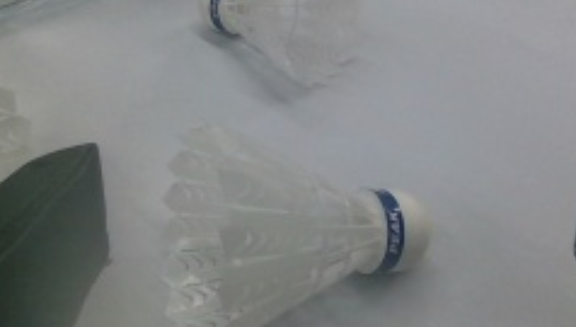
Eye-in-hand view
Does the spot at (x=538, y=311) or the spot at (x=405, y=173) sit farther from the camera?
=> the spot at (x=405, y=173)
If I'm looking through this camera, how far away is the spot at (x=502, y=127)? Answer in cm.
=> approx. 23.0 cm
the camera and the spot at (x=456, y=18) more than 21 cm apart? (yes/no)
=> yes
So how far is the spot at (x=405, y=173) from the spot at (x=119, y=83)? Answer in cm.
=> approx. 13.3 cm
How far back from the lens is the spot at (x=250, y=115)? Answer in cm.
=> approx. 22.7 cm
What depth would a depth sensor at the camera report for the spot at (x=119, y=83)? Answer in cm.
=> approx. 23.9 cm
